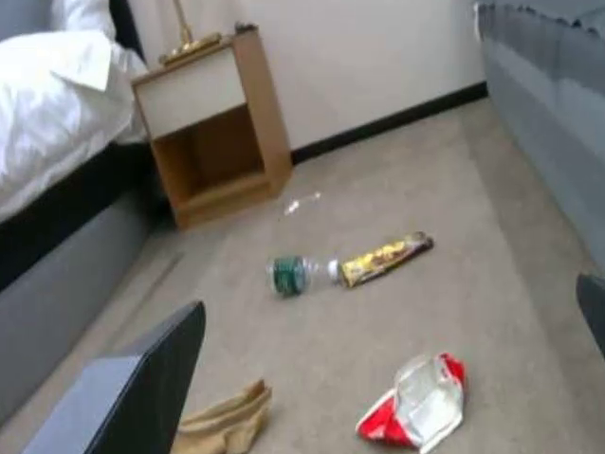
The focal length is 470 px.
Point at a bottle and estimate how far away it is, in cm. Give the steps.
Location: (290, 274)
Edges: (268, 278), (338, 271)
Apparent size = sqrt((338 - 268)^2 + (278 - 271)^2) = 70 px
Actual size: about 16.0 cm
Distance = focal length * actual size / apparent size = 470 * 16.0 / 70 = 107.4 cm
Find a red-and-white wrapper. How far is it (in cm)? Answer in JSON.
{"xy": [420, 411], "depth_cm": 62.0}
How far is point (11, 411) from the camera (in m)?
1.036
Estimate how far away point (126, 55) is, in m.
1.776
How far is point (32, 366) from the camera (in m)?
1.102
